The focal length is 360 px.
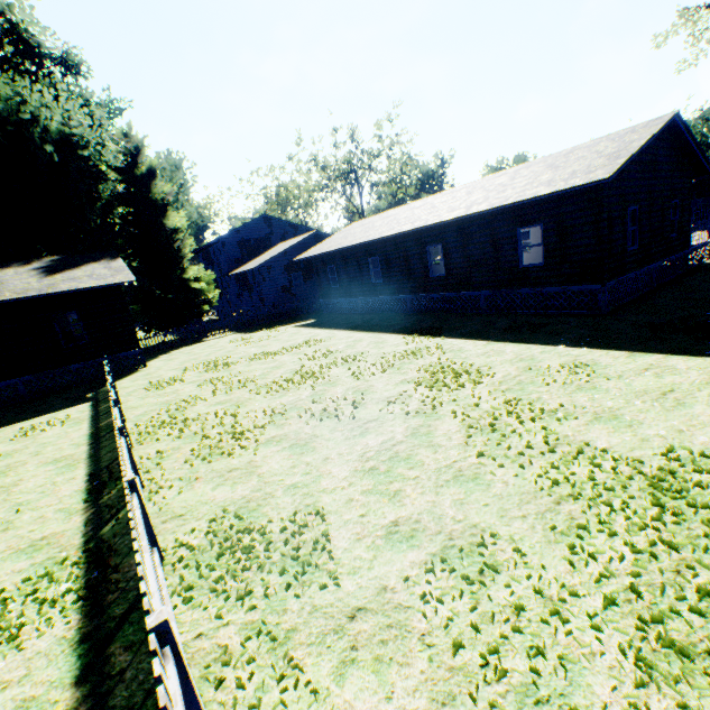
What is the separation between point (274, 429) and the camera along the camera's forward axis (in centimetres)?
831

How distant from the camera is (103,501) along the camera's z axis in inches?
256

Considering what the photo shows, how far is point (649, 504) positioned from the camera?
4.19 metres

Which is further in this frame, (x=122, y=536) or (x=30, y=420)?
(x=30, y=420)

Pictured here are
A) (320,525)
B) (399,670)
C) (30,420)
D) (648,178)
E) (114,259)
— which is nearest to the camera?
(399,670)

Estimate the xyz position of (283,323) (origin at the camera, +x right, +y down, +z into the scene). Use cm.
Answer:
(-546, -240, 2731)

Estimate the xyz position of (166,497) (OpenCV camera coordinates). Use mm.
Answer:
(-3292, 2485, 6271)

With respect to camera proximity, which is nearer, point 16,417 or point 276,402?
point 276,402

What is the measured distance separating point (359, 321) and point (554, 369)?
45.7 ft

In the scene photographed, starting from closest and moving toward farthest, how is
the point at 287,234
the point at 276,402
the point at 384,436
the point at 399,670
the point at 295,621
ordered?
the point at 399,670, the point at 295,621, the point at 384,436, the point at 276,402, the point at 287,234

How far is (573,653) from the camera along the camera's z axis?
289cm

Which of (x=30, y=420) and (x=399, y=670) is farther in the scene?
(x=30, y=420)

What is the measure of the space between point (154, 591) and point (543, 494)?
4.47m

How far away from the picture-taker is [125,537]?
538cm

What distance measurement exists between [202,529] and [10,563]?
2.90m

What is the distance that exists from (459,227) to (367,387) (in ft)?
35.4

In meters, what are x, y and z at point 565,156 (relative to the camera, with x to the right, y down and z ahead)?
(9.22, -8.69, 15.69)

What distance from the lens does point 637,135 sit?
1330cm

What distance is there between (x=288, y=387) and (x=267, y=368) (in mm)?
3565

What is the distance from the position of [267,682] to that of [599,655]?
273 centimetres

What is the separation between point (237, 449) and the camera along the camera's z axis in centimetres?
763

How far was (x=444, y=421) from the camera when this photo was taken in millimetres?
7187

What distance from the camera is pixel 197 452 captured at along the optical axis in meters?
7.82
